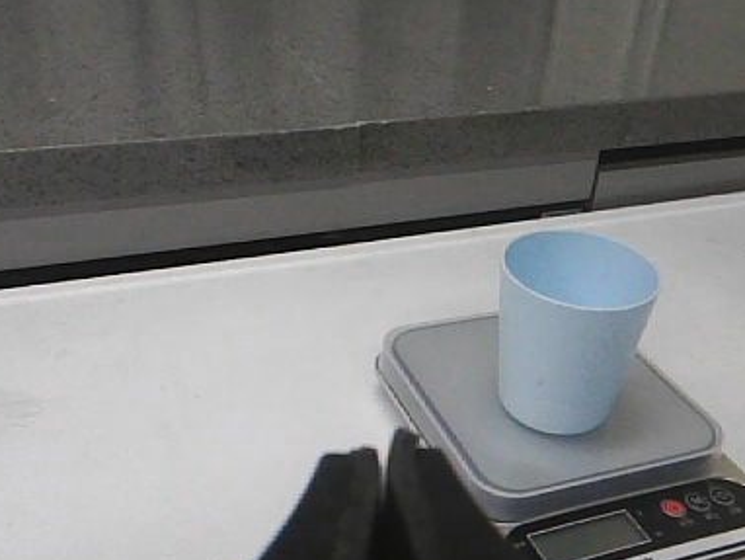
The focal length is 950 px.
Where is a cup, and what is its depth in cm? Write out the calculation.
Location: (576, 287)
Opposite edges: (548, 431), (588, 232)
Size in pixels = sqrt((588 - 548)**2 + (431 - 232)**2) = 203 px
Actual size ~ 10.2 cm
Depth = focal length * actual size / size in pixels = 950 * 10.2 / 203 = 47.7 cm
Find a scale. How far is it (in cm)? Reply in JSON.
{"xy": [640, 521], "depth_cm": 45.0}
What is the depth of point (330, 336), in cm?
60.0
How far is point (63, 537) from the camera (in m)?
0.442
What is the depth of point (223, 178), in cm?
62.7
